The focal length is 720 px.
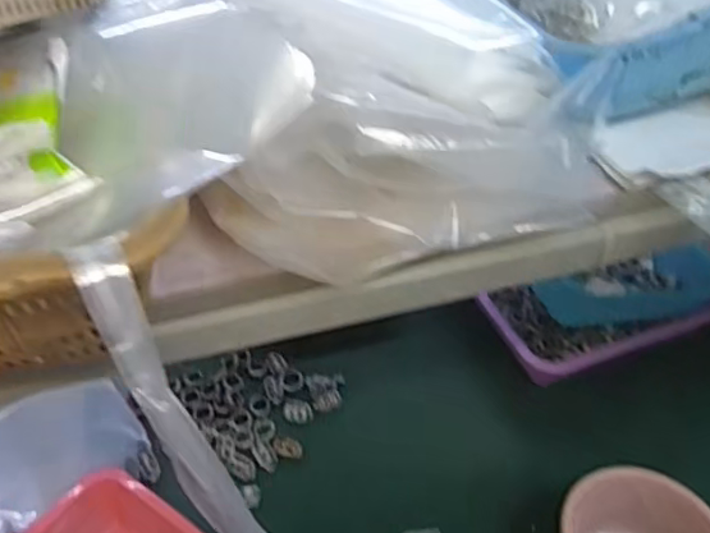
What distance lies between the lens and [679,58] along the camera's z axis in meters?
0.447

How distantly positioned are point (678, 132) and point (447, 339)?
1.779ft

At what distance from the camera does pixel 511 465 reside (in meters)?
0.943

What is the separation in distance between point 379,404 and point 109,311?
2.359 ft

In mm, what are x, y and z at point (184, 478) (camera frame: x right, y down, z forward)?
(-73, 89, 307)

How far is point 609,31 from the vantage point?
49.3 cm

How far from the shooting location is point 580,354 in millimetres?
906

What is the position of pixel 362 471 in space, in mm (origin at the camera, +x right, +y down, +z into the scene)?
(6, 255, 935)

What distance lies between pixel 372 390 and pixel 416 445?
0.088 meters

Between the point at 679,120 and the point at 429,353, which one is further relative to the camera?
the point at 429,353

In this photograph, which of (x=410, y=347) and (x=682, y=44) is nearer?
(x=682, y=44)

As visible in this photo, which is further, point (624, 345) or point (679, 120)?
point (624, 345)

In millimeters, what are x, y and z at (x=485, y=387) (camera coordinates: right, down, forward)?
(165, 154, 964)

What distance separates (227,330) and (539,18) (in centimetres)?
31.0

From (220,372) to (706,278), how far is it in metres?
0.611

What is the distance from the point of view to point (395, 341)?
981mm

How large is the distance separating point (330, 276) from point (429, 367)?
59.4 cm

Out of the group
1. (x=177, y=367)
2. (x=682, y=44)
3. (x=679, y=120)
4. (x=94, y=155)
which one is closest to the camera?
(x=94, y=155)

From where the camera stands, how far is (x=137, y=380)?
0.287 metres

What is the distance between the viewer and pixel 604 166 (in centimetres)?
45.6

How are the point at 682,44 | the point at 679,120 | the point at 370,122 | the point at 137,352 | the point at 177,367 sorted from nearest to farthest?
the point at 137,352, the point at 370,122, the point at 682,44, the point at 679,120, the point at 177,367

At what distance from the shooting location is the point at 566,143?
416 mm

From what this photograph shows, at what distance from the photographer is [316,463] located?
0.912 metres
